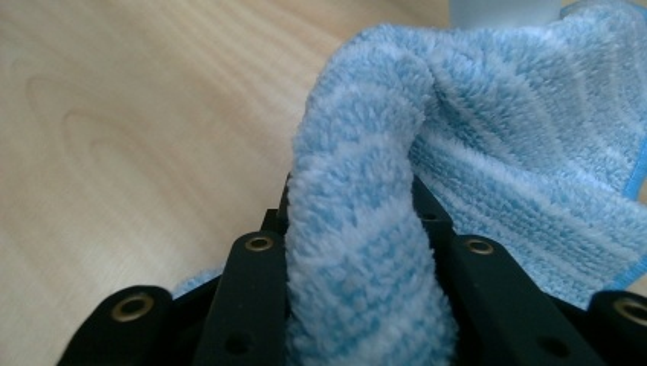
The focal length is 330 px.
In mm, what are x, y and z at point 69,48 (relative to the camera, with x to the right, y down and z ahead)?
(-125, -67, 163)

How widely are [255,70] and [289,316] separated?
0.13m

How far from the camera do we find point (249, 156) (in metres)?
0.14

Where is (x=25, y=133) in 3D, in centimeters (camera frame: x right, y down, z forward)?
(-13.0, -2.2, 14.4)

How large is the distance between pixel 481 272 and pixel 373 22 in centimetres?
14.7

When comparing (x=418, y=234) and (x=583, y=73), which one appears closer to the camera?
(x=418, y=234)

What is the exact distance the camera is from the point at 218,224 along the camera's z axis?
0.13m

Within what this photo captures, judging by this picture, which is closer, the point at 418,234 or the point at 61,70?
the point at 418,234

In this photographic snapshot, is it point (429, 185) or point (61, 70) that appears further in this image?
point (61, 70)

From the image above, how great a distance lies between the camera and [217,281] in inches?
2.87

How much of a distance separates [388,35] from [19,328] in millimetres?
161

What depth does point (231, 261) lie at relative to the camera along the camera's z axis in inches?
2.68

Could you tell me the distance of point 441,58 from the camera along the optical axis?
0.11 m

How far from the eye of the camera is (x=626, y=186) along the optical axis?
0.12 meters

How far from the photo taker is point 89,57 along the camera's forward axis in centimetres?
16.1

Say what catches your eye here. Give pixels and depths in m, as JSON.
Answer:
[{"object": "cloth", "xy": [365, 252], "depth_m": 0.068}]

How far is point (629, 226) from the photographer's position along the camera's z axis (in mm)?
101

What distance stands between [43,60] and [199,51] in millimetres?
75
